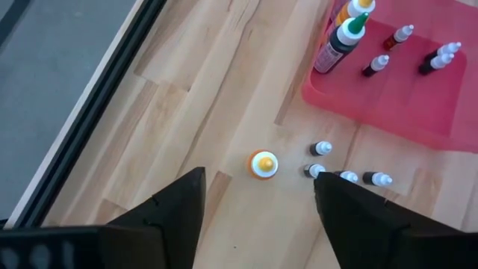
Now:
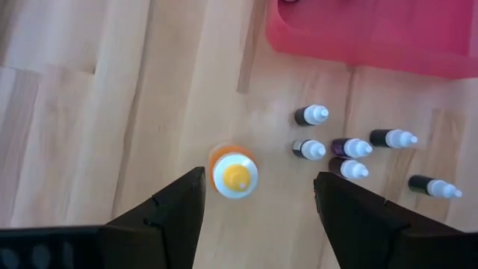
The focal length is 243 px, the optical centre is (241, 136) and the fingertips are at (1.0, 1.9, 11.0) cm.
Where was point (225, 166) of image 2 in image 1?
[260, 157]
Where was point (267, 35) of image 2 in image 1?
[301, 90]
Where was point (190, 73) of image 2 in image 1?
[246, 104]
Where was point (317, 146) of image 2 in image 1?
[319, 167]
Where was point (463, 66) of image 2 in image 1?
[443, 141]
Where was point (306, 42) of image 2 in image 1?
[327, 101]
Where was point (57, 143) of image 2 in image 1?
[155, 129]
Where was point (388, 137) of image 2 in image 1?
[373, 176]
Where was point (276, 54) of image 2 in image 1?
[306, 104]
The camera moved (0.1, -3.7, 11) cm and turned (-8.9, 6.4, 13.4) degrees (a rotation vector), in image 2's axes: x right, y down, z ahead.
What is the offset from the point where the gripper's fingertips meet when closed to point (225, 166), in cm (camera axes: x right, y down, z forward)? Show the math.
Same point in image 1: (260, 157)
Lens distortion: small
Without the rotation = (260, 157) rotated by (8.9, -6.4, -13.4) degrees = (233, 118)
Shift in y = 118 − 166 = -48 px
Pixels from centre = 118 − 136 = -18 px
Depth = (focal length × move down − pixels from centre × move ahead) ÷ shift = (243 × (-3.7) − (-18) × 11) ÷ (-48) = (-899.1 − (-198)) ÷ (-48) = -701.1 ÷ (-48) = 14.6 cm
Right of the camera = (x − centre x) × depth ÷ focal length = (225 − 241) × 14.6 ÷ 243 = -1.0 cm
Down from the camera = (y − centre y) × depth ÷ focal length = (166 − 136) × 14.6 ÷ 243 = 1.8 cm
From the fingertips = (right, down, depth) − fingertips = (-1.0, 1.8, 14.6) − (1.0, 1.9, 11.0) = (-2.0, -0.1, 3.6) cm
Between the fingers? no
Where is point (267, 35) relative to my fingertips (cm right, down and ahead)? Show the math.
Same point in image 1: (301, 90)
Lens distortion: small
Without the rotation = (301, 90) rotated by (8.9, -6.4, -13.4) degrees = (258, 41)
Shift in x = 258 − 267 = -9 px, too small to triangulate
Depth ≈ 23.8 cm
Right of the camera = (x − centre x) × depth ÷ focal length = (267 − 241) × 23.8 ÷ 243 = 2.5 cm
Down from the camera = (y − centre y) × depth ÷ focal length = (35 − 136) × 23.8 ÷ 243 = -9.9 cm
From the fingertips = (right, down, depth) − fingertips = (2.5, -9.9, 23.8) − (1.0, 1.9, 11.0) = (1.5, -11.8, 12.8) cm
Between the fingers? no
